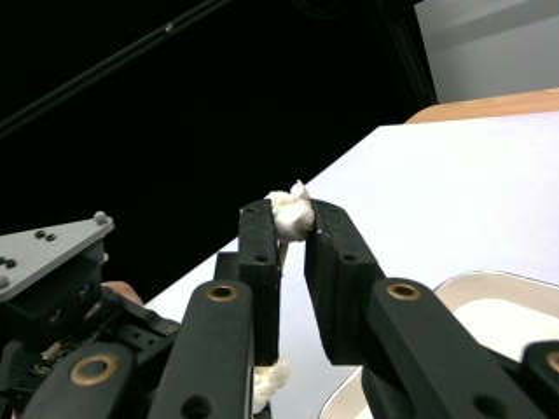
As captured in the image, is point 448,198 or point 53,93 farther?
point 53,93

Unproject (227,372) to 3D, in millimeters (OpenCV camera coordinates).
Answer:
(-7, 23, 52)

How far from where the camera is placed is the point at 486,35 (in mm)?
1363

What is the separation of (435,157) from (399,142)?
10.4 centimetres

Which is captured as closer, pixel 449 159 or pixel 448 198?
pixel 448 198

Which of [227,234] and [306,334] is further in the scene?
[227,234]

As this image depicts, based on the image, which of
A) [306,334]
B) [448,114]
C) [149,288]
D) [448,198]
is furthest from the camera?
[149,288]

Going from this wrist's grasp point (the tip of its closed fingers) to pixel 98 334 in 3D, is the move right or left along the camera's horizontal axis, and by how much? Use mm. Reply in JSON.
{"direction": "left", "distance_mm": 96}

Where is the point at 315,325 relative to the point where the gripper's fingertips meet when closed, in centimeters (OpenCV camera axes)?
(2.7, 8.7, 19.4)

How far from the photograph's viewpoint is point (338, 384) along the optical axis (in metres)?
0.25

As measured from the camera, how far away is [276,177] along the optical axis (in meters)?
1.29

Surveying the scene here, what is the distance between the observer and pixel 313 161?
134.6 cm

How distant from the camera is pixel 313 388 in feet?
0.83

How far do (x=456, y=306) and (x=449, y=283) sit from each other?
15 millimetres

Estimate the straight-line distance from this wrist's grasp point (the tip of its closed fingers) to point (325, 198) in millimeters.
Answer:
398

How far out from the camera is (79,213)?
102.8cm

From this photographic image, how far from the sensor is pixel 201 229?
3.935 feet

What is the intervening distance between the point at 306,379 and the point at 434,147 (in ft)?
1.06

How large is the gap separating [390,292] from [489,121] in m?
0.45

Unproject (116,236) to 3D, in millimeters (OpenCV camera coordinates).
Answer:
(-478, 79, 1082)

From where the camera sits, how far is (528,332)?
0.698 ft

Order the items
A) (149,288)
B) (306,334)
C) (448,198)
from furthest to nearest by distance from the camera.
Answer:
(149,288) > (448,198) > (306,334)

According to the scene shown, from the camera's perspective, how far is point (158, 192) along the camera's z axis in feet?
3.66

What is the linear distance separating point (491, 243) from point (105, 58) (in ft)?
3.45

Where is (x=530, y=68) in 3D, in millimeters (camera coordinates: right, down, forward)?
(838, -472, 1316)

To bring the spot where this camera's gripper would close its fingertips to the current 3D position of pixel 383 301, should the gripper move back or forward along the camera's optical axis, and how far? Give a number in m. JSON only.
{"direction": "back", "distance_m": 0.044}

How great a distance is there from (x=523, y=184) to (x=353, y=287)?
0.31 meters
